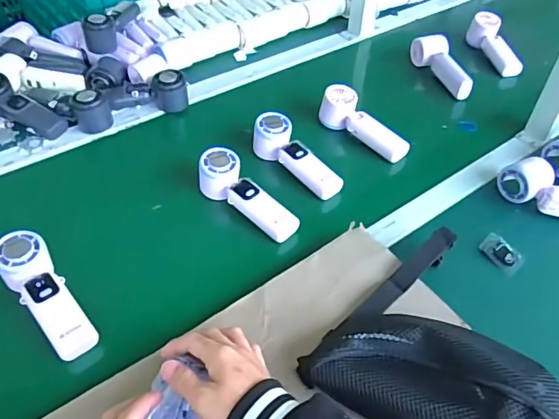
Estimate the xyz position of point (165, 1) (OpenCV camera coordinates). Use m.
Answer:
(-0.236, -0.432, 1.027)

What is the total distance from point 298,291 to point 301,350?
7.1cm

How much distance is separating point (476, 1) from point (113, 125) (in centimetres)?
96.4

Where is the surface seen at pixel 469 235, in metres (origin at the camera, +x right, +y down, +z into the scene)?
(0.252, 0.035, 0.659)

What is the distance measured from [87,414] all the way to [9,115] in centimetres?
52.9

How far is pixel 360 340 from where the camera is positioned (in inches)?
19.40

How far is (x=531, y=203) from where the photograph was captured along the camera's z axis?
0.708 metres

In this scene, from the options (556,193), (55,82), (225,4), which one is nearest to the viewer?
(556,193)

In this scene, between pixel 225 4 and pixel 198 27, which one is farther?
pixel 225 4

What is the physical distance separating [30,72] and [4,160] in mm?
183

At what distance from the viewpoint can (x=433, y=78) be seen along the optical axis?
3.180ft

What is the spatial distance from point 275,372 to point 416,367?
143 millimetres

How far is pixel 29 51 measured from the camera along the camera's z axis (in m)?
0.879

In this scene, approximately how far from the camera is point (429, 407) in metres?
0.464

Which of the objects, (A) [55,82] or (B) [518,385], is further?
(A) [55,82]

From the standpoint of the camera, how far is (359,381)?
488mm

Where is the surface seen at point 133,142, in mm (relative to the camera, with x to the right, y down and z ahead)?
(-247, -113, 837)

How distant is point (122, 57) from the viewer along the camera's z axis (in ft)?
2.891

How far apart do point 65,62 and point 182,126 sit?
0.231 meters

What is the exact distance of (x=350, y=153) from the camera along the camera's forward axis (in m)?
0.843

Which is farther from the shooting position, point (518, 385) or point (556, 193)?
point (556, 193)

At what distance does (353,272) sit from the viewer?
1.963 ft

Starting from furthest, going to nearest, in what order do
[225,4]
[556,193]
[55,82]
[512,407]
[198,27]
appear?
[225,4] > [198,27] > [55,82] > [556,193] > [512,407]
